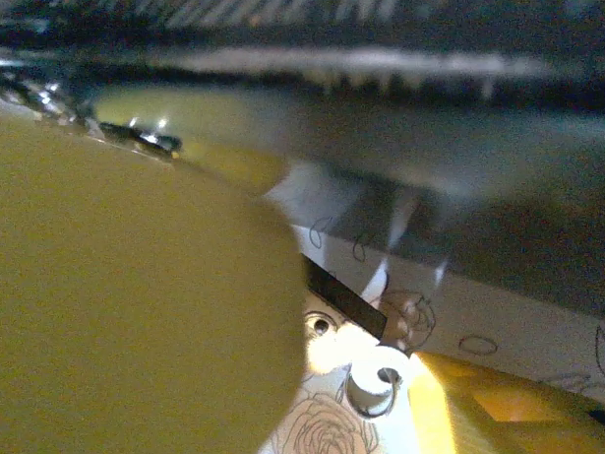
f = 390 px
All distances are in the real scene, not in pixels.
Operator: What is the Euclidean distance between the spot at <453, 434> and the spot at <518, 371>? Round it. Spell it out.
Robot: three centimetres
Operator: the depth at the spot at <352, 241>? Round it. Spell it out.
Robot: twelve centimetres
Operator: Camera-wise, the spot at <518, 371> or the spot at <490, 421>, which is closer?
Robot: the spot at <490, 421>
